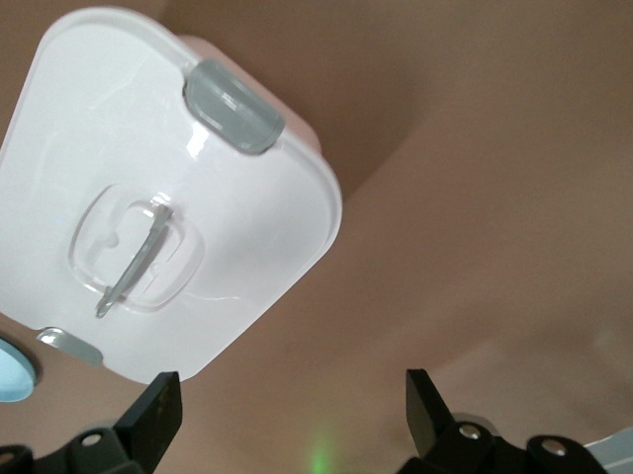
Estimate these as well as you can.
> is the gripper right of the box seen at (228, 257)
Yes.
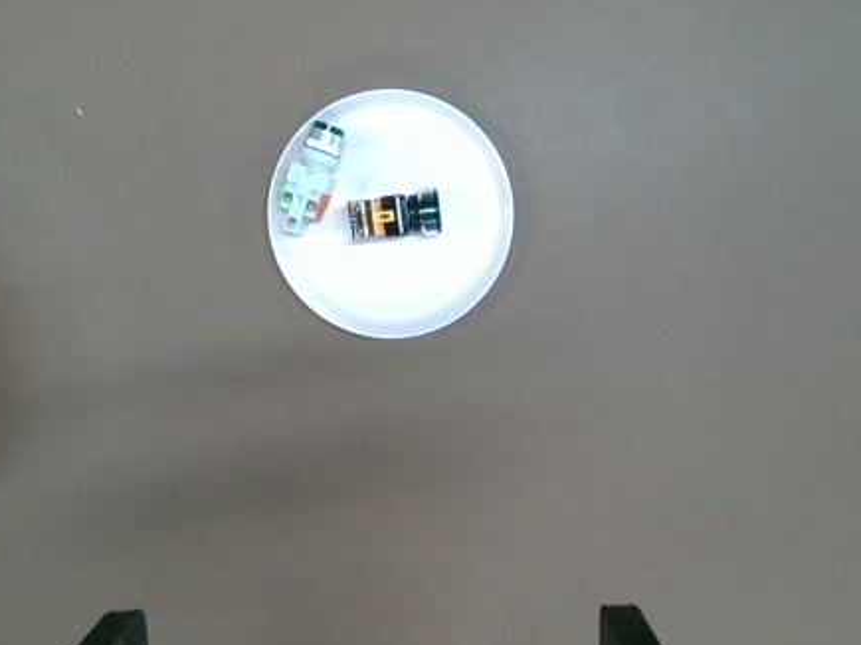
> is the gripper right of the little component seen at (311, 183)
Yes.
